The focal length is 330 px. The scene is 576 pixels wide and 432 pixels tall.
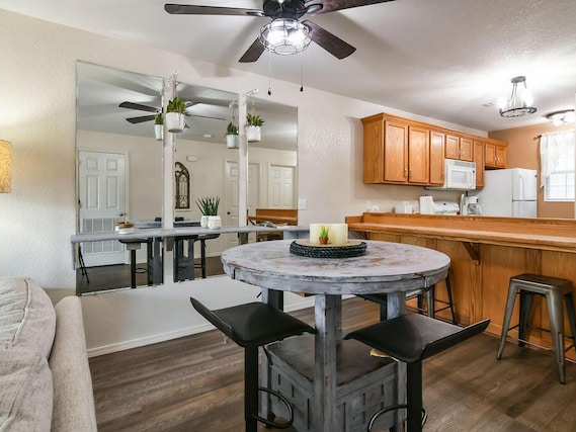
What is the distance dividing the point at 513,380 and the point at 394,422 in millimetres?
1067

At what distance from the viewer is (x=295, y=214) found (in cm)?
358

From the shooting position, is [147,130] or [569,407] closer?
[569,407]

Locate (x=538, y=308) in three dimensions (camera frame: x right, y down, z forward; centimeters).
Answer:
(201, 74, 256)

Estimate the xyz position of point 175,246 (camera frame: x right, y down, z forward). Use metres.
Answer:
(-0.96, 0.26, 2.84)

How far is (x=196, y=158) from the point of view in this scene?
9.95ft

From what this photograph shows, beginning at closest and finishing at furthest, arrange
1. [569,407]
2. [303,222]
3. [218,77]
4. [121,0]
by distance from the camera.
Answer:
[569,407] < [121,0] < [218,77] < [303,222]

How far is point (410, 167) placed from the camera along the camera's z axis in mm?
4175

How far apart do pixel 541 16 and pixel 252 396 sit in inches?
116

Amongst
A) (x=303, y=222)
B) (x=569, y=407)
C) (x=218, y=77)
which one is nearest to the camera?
(x=569, y=407)

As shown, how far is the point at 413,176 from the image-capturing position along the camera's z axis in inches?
166

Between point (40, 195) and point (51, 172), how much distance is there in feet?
0.59

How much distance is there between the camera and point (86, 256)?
8.33ft

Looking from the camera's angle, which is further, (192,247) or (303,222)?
(303,222)

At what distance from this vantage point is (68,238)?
247cm

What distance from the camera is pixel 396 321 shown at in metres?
1.35

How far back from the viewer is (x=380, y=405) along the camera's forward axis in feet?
5.02

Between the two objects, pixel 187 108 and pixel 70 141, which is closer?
pixel 70 141

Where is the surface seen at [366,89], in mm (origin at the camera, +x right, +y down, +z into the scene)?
(896, -1431, 3669)

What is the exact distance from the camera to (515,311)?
2691 millimetres

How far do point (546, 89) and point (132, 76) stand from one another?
4245mm

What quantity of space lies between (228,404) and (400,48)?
2892mm

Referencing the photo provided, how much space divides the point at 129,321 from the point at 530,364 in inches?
119
